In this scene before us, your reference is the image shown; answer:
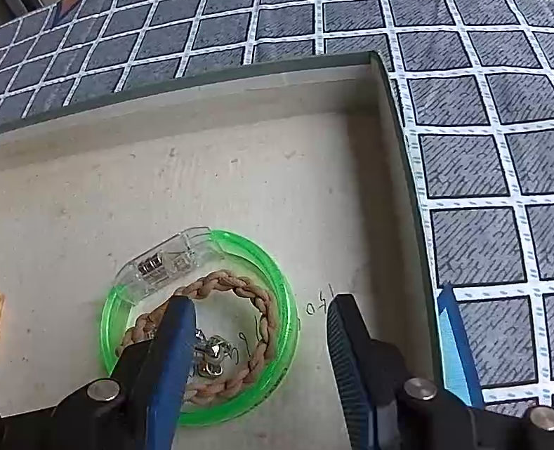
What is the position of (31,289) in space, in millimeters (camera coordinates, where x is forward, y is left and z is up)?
(192, 123, -34)

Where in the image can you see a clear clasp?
(166, 261)

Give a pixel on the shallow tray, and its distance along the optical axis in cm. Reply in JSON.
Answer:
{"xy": [158, 100], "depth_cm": 19.9}

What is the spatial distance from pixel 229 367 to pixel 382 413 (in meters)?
0.079

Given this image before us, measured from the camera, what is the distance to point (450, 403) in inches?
2.97

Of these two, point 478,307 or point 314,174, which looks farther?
point 314,174

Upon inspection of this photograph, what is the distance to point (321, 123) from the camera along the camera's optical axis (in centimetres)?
20.2

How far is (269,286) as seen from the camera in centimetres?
15.0

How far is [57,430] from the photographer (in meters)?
0.064

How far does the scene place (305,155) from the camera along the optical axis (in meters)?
0.195

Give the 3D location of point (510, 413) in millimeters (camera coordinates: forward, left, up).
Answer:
(128, -83, -68)

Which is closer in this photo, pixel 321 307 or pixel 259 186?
pixel 321 307

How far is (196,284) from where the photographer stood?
0.513ft

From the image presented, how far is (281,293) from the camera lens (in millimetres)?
147

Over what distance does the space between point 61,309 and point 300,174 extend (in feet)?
0.419

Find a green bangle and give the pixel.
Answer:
(270,261)

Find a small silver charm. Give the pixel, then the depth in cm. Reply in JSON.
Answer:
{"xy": [211, 352], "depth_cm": 14.9}

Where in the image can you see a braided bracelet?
(241, 282)

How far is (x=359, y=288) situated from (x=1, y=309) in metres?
0.177

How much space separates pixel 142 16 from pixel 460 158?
0.839 ft

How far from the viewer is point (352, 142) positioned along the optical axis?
0.631 ft

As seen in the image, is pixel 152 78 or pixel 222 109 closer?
pixel 222 109
